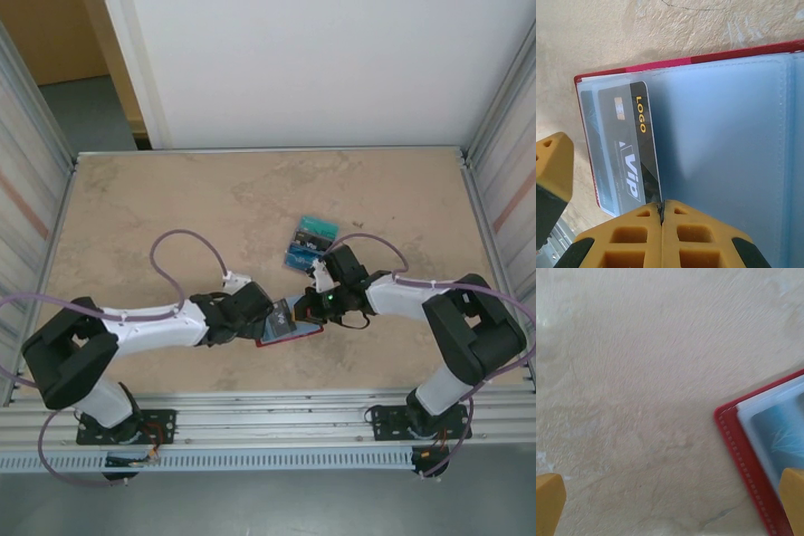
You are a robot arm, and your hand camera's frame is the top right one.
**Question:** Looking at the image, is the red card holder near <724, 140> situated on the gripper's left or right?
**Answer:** right

